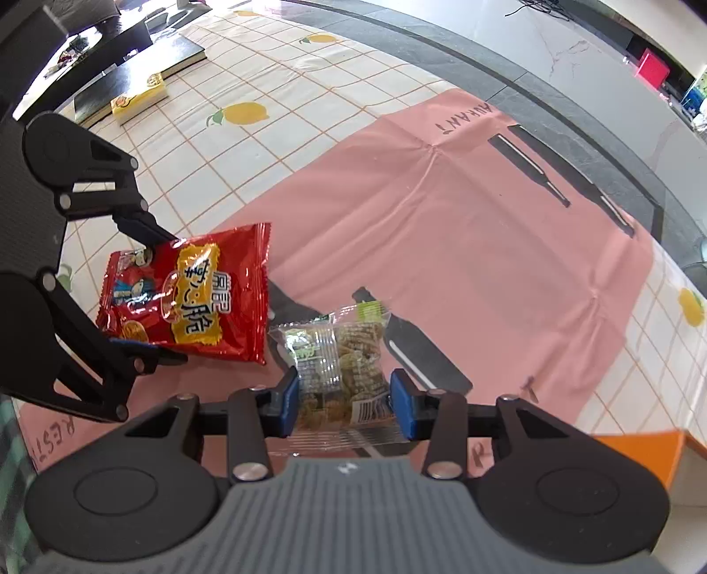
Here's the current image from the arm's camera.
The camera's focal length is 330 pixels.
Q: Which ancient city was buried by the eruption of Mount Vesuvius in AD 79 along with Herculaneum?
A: Pompeii was buried along with Herculaneum.
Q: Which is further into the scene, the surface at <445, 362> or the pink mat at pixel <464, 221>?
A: Probably the pink mat at pixel <464, 221>.
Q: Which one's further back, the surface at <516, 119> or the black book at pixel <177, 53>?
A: My answer is the surface at <516, 119>.
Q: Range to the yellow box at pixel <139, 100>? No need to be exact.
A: I'd say 29 centimetres.
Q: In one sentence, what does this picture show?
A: Two robot-style grippers are at a red snack packet and a clear snack packet over a pink mat on a lemon-patterned tablecloth.
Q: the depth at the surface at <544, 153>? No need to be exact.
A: 28 centimetres from the camera.
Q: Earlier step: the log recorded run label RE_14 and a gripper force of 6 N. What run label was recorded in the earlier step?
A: The run label recorded was RE_14.
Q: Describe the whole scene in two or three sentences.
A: A gripper with blue-tipped fingers is at a clear snack packet on a pink mat with dark bottle shapes printed on it, and a second gripper at the left is by a red snack packet. The mat lies on a white tablecloth with a grid pattern and lemons. A dark book and a small yellow packet sit at the upper left, and part of an orange-edged box shows at the lower right.
